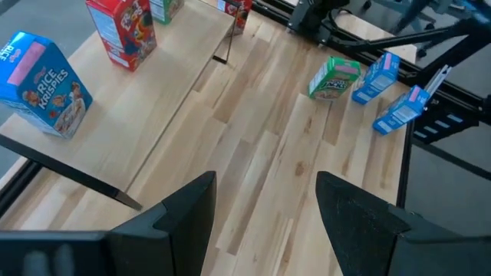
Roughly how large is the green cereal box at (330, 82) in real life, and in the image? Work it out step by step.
True size ~ 12.8 cm
Opposite edges: (316, 98), (350, 60)
Size in the image = sqrt((350 - 316)**2 + (98 - 60)**2) = 51 px
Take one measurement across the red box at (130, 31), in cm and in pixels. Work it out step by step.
True size ~ 7.9 cm
Opposite edges: (100, 37), (153, 27)
Size in the image = sqrt((153 - 100)**2 + (37 - 27)**2) = 54 px
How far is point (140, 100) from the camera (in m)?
0.40
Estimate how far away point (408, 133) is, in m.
0.68
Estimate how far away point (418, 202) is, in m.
1.58
